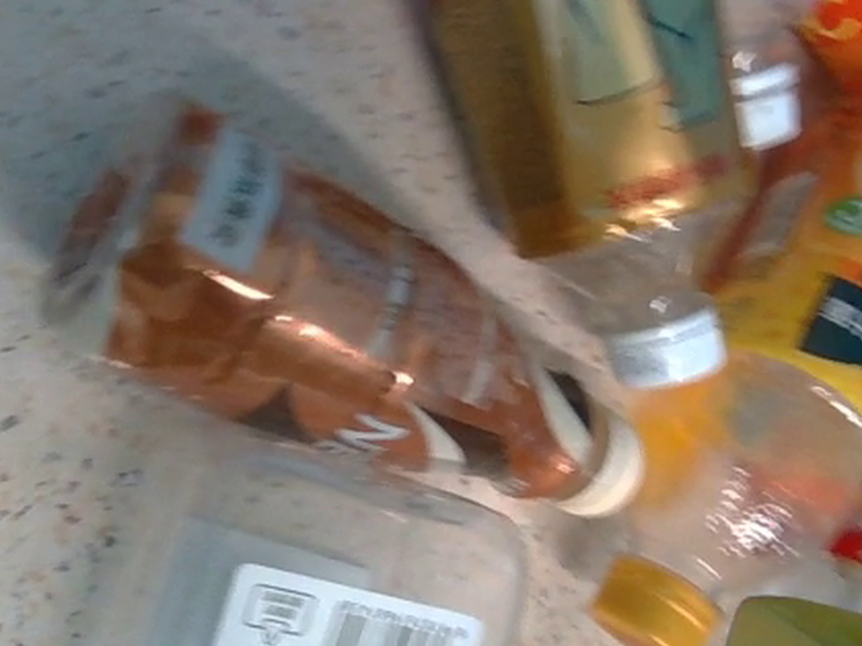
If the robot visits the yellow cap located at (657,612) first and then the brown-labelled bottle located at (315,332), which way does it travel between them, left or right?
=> left
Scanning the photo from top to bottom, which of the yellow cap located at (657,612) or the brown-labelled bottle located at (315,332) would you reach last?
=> the yellow cap
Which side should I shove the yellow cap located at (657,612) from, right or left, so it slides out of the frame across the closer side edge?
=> left
